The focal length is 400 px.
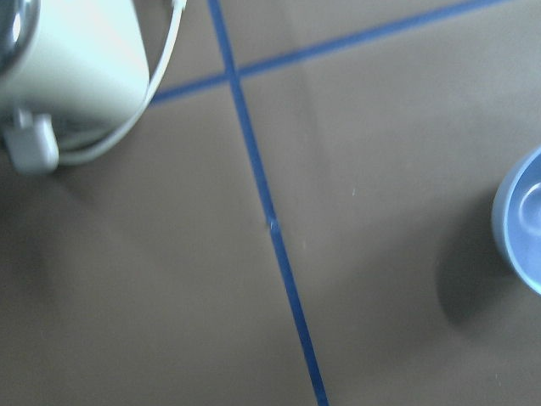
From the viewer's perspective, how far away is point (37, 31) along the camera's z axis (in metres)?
0.178

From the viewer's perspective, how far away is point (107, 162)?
14.07 inches

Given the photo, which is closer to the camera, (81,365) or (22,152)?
(22,152)

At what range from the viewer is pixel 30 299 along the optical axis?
1.208 ft

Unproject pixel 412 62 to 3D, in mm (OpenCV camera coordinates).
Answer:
(123, -122, 344)

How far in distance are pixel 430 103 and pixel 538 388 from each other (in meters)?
0.281

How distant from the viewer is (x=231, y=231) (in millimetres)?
359

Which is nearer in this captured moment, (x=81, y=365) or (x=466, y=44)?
(x=466, y=44)

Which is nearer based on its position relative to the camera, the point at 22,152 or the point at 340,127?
the point at 22,152

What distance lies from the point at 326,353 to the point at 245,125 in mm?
222

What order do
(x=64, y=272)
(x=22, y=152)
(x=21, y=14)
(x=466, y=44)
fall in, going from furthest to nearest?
(x=64, y=272)
(x=466, y=44)
(x=22, y=152)
(x=21, y=14)

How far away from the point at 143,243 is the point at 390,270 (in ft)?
0.740

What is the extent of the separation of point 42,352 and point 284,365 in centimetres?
22.8

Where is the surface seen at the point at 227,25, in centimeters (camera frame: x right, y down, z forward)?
(-3.8, -15.5, 34.6)

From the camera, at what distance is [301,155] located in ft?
1.157

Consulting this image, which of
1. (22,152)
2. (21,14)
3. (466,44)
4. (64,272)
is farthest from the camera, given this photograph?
(64,272)

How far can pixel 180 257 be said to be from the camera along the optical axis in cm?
36.2

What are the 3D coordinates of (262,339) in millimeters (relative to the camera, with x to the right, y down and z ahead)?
(-7, 126, 365)

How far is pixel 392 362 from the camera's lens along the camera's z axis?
36.3 centimetres

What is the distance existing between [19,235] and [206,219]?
0.174 m

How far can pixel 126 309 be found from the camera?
1.202 ft

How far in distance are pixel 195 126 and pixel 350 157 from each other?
140mm

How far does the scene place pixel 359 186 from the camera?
353 millimetres
